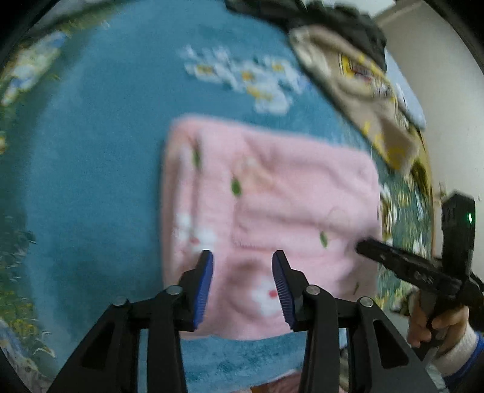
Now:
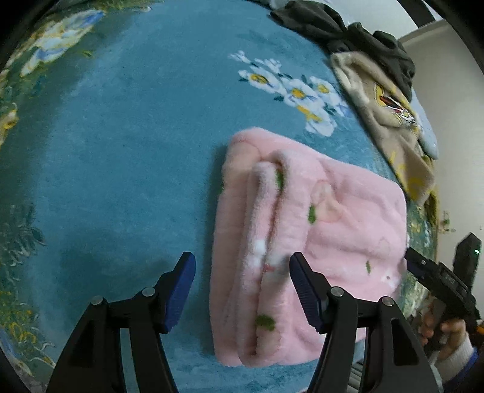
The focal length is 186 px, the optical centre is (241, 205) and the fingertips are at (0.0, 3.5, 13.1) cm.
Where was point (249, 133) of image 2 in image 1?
[180, 120]
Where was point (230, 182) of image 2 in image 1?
[168, 169]
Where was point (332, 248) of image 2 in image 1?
[264, 219]
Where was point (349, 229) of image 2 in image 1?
[284, 199]
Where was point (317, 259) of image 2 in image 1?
[249, 231]
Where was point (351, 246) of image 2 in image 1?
[287, 216]
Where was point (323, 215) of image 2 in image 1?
[250, 187]
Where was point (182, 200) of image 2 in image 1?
[136, 192]
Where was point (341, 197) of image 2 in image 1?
[273, 168]
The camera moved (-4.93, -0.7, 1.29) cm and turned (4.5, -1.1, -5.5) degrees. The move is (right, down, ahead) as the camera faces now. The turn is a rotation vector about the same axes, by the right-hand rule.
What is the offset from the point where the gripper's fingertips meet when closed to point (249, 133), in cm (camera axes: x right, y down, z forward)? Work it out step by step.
Same point in image 1: (180, 120)
Lens distortion: too large to triangulate
Estimated depth ≈ 14.7 cm
Right of the camera ≈ 0.7 cm
Down from the camera ≈ -6.1 cm
From the fingertips = (right, down, depth) - fingertips = (0.7, -6.1, 14.7) - (0.0, 3.5, 13.1) = (0.7, -9.6, 1.6) cm
Is that point where the fingertips would close? no
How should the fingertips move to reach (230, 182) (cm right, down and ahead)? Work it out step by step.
Same point in image 1: (168, 169)
Lens distortion: too large to triangulate
Estimated depth ≈ 14.2 cm
Right of the camera = (x - centre x) × depth / focal length = (230 - 241) × 14.2 / 186 = -0.8 cm
Down from the camera = (y - centre y) × depth / focal length = (182 - 205) × 14.2 / 186 = -1.8 cm
From the fingertips = (right, down, depth) - fingertips = (-0.8, -1.8, 14.2) - (0.0, 3.5, 13.1) = (-0.8, -5.3, 1.1) cm
Is that point where the fingertips would close? no
